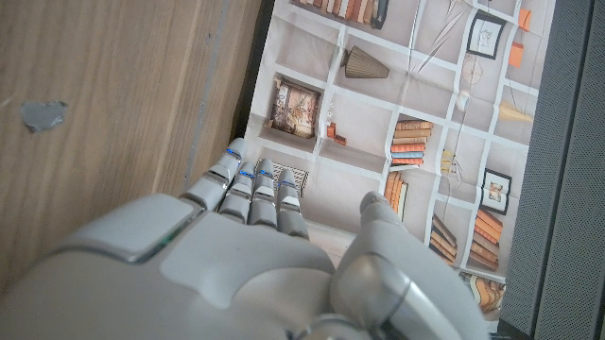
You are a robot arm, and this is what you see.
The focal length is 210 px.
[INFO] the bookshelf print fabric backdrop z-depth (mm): 607
